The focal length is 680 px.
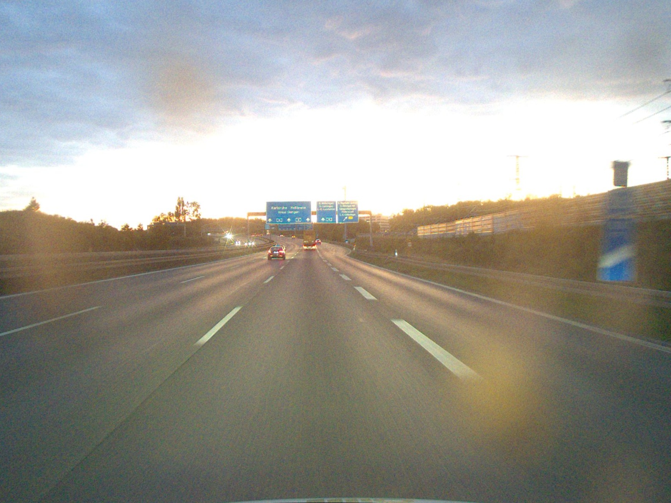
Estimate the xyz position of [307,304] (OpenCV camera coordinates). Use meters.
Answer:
(-0.74, 1.33, 17.89)

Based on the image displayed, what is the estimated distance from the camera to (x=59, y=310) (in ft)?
51.1

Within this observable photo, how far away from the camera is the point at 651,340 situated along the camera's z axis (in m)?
11.5

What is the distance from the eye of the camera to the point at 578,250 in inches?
1636

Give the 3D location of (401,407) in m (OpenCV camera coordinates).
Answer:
(0.64, 1.43, 6.52)

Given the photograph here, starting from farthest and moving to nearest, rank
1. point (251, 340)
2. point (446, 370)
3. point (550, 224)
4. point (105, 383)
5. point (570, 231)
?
point (550, 224)
point (570, 231)
point (251, 340)
point (446, 370)
point (105, 383)

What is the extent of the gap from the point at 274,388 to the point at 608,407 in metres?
3.37

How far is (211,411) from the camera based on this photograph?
20.5ft

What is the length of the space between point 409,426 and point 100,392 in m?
3.29

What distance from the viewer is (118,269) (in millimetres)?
36105

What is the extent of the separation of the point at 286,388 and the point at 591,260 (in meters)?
33.4

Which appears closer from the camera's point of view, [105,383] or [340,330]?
[105,383]

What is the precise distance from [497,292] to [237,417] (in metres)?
17.6

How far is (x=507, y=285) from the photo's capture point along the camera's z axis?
23244mm

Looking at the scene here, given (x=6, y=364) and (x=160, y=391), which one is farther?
(x=6, y=364)

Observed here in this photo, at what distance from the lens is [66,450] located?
5.02 metres

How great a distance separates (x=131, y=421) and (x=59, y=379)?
2.31 meters

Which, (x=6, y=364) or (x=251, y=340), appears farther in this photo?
(x=251, y=340)

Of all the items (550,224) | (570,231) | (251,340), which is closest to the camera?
(251,340)

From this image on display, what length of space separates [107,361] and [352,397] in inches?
147

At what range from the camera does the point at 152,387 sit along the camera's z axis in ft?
24.0

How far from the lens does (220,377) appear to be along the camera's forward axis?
25.7ft

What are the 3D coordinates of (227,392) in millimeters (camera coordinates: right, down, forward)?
(-1117, 1397, 6997)
